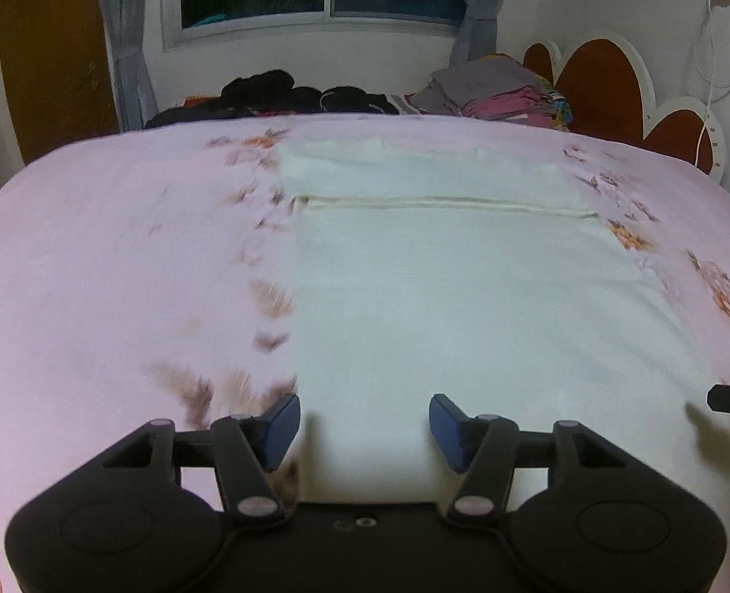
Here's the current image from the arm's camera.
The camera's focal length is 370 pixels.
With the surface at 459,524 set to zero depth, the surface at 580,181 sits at 449 mm.
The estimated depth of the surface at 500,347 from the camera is 243 mm.
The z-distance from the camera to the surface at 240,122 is 573 mm.
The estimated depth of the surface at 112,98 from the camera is 1482 mm.
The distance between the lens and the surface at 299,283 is 283 mm.
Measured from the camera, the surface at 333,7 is 1537 mm away.
